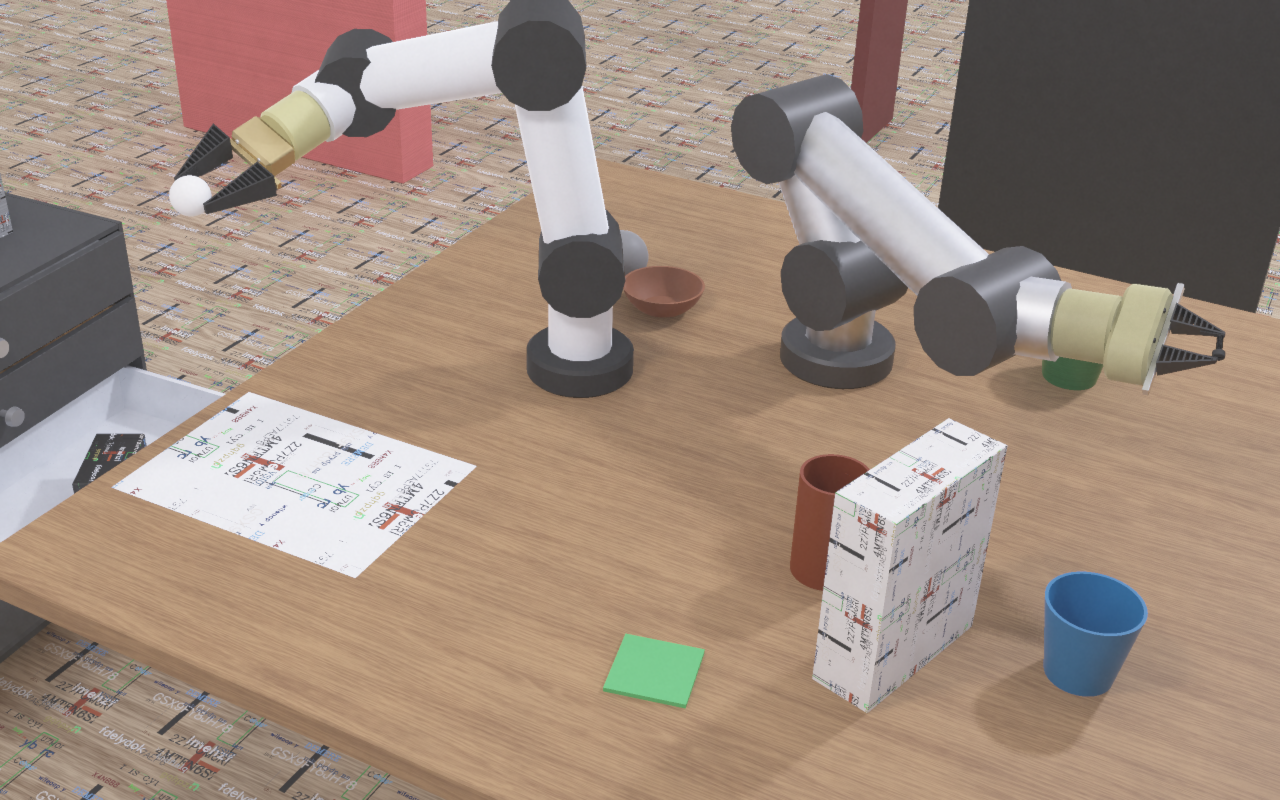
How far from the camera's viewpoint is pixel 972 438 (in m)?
1.221

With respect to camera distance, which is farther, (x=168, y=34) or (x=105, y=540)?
(x=168, y=34)

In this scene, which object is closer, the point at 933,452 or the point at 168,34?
the point at 933,452

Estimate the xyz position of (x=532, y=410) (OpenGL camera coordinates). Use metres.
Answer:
(-0.118, -0.012, -1.606)

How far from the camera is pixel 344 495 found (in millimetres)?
1459

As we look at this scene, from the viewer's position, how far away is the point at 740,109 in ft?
5.325

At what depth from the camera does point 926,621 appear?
4.051 feet

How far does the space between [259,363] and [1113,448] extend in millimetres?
1806

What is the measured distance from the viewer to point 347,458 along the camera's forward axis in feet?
4.970

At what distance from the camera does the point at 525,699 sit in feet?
4.005

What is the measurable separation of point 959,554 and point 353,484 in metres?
0.612

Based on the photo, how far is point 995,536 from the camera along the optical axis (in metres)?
1.435

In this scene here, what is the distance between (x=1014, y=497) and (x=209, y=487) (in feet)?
2.677

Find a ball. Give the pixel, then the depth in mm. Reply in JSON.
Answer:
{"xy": [189, 195], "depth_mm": 1522}

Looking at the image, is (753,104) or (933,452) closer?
(933,452)

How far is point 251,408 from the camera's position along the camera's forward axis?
1591mm

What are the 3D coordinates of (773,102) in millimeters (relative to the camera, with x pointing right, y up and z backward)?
(145, 322, -1579)

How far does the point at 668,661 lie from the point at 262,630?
1.176ft
